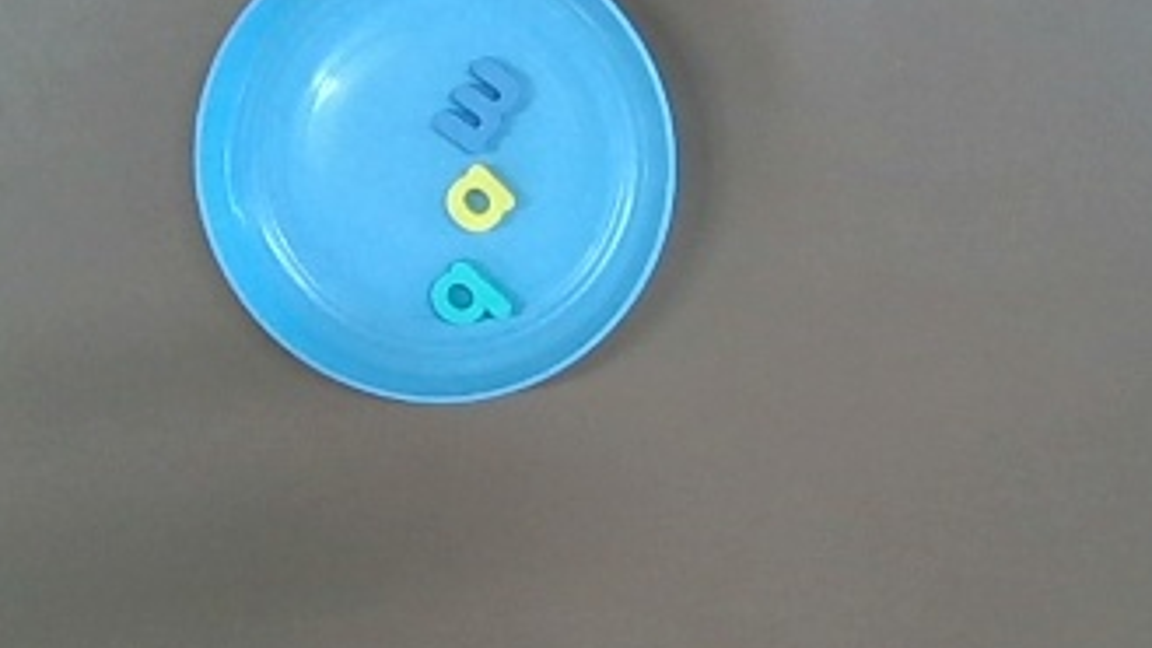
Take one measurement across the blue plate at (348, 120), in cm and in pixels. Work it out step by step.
True size ~ 19.7 cm
Edges: (197, 161), (674, 161)
Size in pixels = 674 - 197 = 477 px
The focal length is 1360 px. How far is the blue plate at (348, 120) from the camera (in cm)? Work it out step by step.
Distance = focal length * true size / size in pixels = 1360 * 19.7 / 477 = 56.2 cm
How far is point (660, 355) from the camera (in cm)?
58.6
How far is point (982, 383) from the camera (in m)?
0.582
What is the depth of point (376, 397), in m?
0.594
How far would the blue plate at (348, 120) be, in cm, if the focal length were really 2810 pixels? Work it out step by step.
Distance = focal length * true size / size in pixels = 2810 * 19.7 / 477 = 116.1 cm
